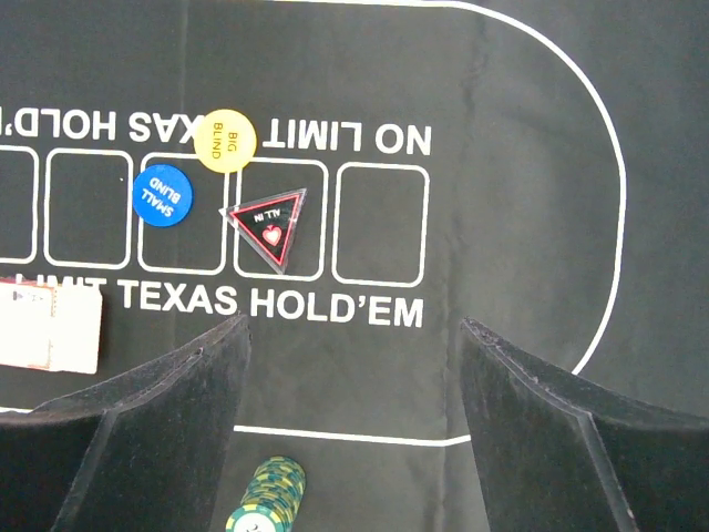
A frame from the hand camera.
* **the triangle at 267,221 forward distance from tips along the tool axis (cm):** 16.7
* **Euclidean distance to the blue button at 161,188 from fingertips (cm):** 26.1
* **fingertip-to-triangle at 267,221 lateral offset (cm):** left 6.7
